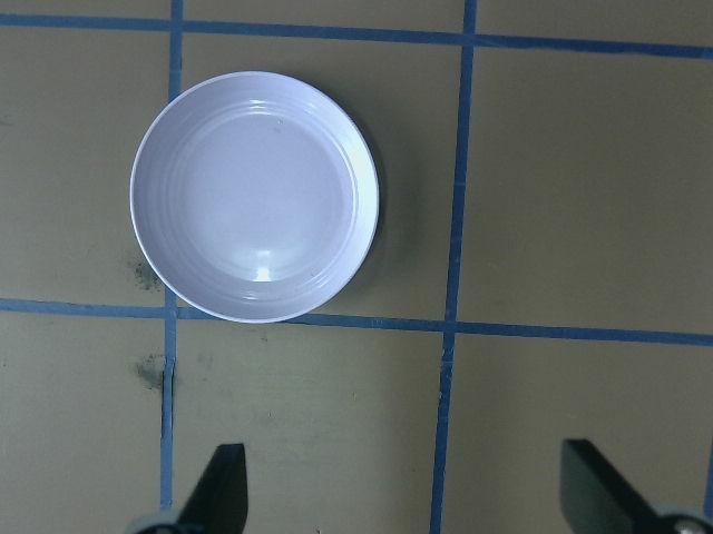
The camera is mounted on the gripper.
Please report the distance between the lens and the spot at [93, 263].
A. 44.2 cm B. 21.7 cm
A. 44.2 cm
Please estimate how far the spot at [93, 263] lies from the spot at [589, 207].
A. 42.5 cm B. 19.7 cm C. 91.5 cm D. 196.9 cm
A. 42.5 cm
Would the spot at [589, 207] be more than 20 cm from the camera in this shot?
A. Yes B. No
A. Yes
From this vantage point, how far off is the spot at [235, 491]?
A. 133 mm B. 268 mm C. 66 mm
A. 133 mm
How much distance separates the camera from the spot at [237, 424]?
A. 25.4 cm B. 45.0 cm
B. 45.0 cm
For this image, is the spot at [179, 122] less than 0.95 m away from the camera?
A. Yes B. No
A. Yes
